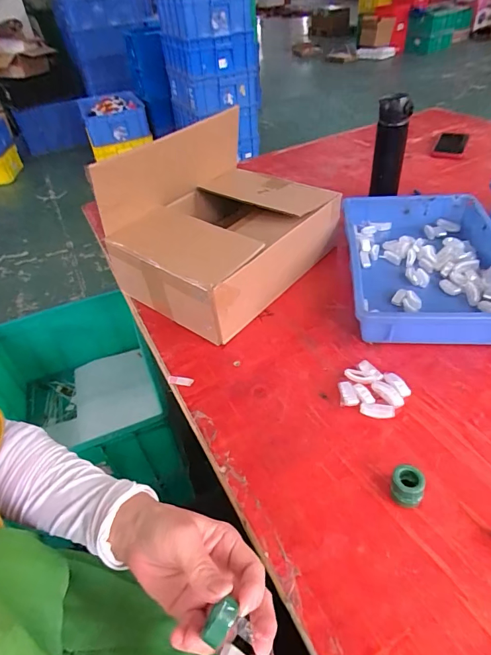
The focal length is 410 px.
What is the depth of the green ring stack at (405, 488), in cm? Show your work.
Endpoints: (407, 464), (407, 507)
True size ≈ 4.4 cm
Size in the image = 507 − 464 = 43 px
Distance from the camera = focal length × true size / size in the image = 410 × 4.4 / 43 = 42.0 cm
